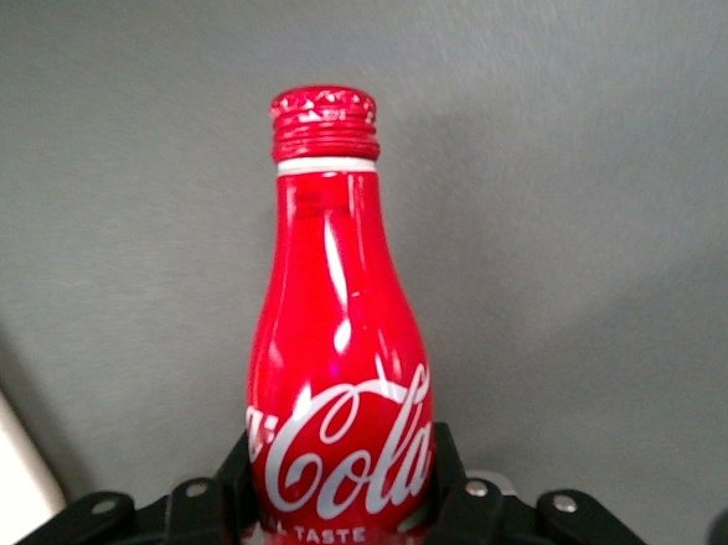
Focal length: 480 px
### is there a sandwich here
no

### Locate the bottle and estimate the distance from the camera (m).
(335, 354), 0.102 m

